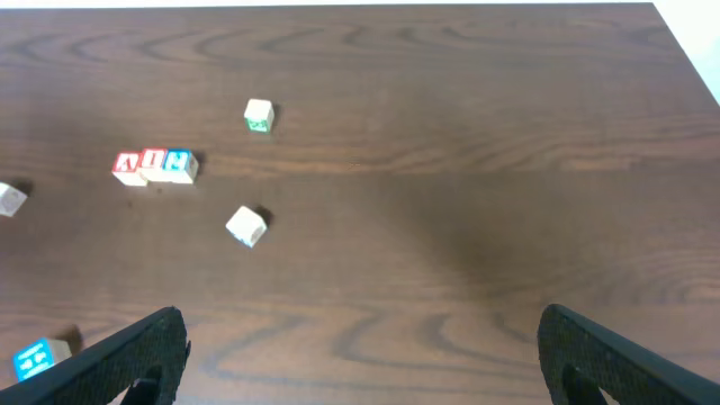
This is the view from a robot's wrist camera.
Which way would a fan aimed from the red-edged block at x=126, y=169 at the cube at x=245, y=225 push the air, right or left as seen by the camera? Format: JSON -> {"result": "right"}
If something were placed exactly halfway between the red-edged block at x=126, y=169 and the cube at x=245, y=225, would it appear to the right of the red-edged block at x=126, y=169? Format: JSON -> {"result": "yes"}
